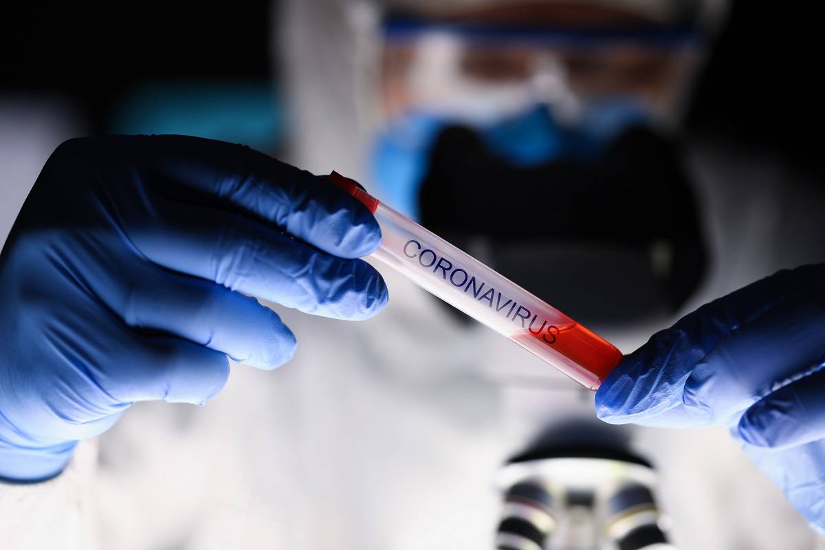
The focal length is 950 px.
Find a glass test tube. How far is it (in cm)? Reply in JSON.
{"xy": [486, 295], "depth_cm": 30.1}
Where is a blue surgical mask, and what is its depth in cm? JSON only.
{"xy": [500, 139], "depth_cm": 45.7}
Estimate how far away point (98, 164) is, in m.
0.307
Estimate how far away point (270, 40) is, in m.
0.558
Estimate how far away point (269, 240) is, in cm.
30.2
